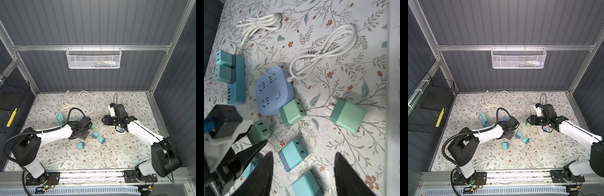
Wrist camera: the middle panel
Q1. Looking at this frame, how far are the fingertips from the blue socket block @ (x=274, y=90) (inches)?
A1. 7in

